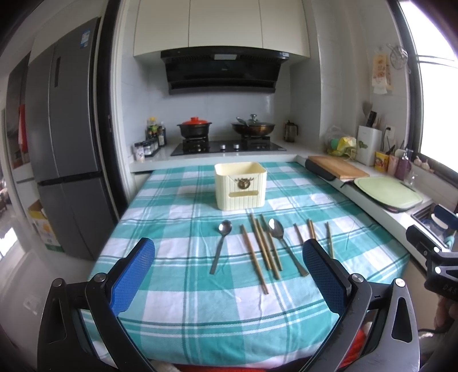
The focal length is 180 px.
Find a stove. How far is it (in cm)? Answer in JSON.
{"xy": [247, 144], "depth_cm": 122.8}
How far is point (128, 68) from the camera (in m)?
0.78
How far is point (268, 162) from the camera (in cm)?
103.9
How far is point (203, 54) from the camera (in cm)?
92.3
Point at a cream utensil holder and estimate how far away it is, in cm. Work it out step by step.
Position in the image: (239, 182)
Edges: (215, 187), (265, 184)
Span in pixels = √((265 - 215)² + (187 - 184)²) = 50 px
Real span ≈ 16.2 cm
Distance = focal length × real span / span in pixels = 180 × 16.2 / 50 = 58.3 cm
